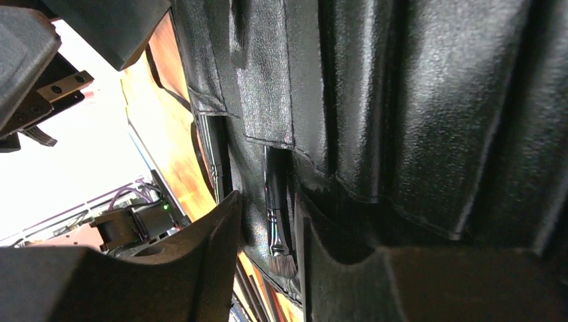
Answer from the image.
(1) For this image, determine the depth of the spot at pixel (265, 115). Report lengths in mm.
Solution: about 126 millimeters
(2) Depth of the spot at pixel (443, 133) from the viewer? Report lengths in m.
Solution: about 0.07 meters
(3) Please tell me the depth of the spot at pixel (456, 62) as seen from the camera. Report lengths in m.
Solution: about 0.06 meters
